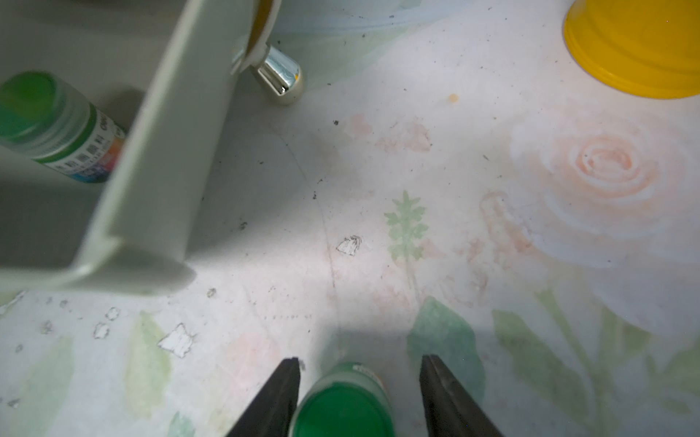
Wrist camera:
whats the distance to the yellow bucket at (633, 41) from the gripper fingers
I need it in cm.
20.7 cm
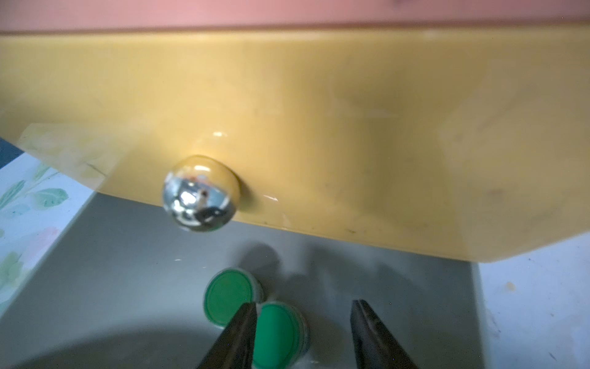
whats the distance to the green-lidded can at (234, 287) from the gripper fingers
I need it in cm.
5.4 cm
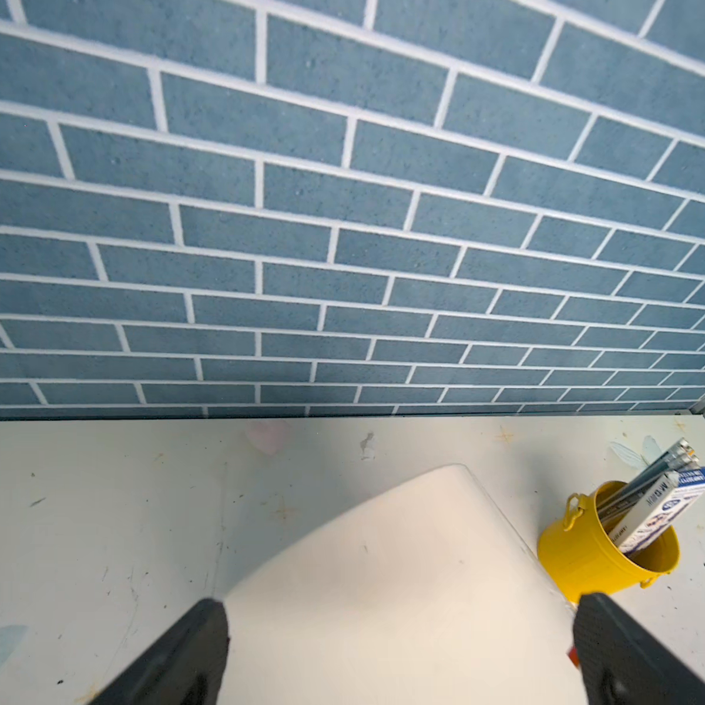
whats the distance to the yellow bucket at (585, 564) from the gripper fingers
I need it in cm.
40.4 cm
